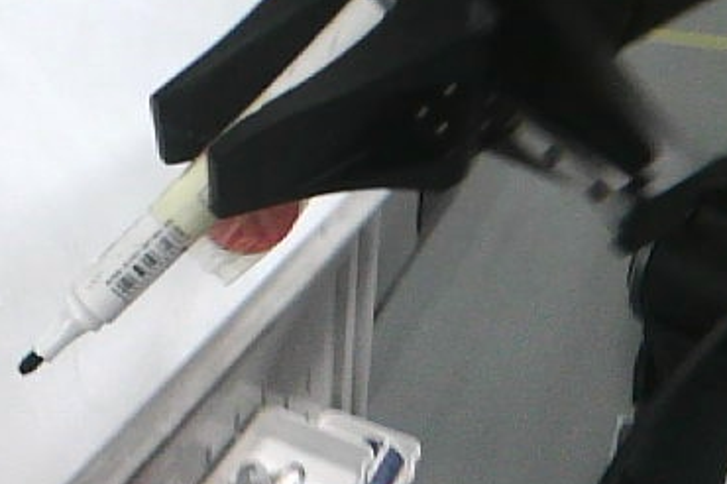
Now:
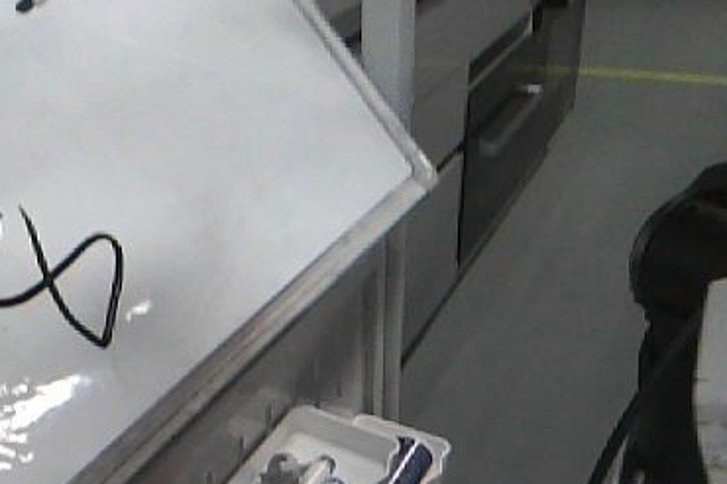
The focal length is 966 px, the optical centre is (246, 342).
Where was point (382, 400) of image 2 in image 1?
[350, 393]
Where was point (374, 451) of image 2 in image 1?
[345, 458]
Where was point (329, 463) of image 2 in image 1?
[299, 472]
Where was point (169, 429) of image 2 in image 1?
[141, 455]
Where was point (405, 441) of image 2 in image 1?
[376, 444]
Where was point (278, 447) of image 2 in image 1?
[246, 454]
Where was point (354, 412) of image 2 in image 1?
[322, 408]
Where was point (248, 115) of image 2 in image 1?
hidden
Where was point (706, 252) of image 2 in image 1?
[715, 270]
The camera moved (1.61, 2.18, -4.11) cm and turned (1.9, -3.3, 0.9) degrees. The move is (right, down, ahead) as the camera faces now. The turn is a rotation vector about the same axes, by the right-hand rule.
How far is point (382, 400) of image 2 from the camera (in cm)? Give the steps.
Same point in image 1: (350, 393)
Lens distortion: small
With the camera's turn undone = (350, 393) rotated by (-1.9, 3.3, -0.9) degrees = (408, 424)
Shift in x = 408 - 382 = 26 px
Pixels from centre = 408 - 246 = 162 px
Depth = (focal length * move right - pixels from centre * move ahead) / shift = (966 * 1.61 - 162 * (-4.11)) / 26 = (1555.26 - (-665.82)) / 26 = 2221.08 / 26 = 85.4 cm
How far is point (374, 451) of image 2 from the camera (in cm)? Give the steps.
Same point in image 1: (345, 458)
Lens distortion: small
With the camera's turn undone = (345, 458) rotated by (-1.9, 3.3, -0.9) degrees = (404, 490)
Shift in y = 490 - 451 = 39 px
Pixels from centre = 490 - 342 = 148 px
Depth = (focal length * move down - pixels from centre * move ahead) / shift = (966 * 2.18 - 148 * (-4.11)) / 39 = (2105.88 - (-608.28)) / 39 = 2714.16 / 39 = 69.6 cm
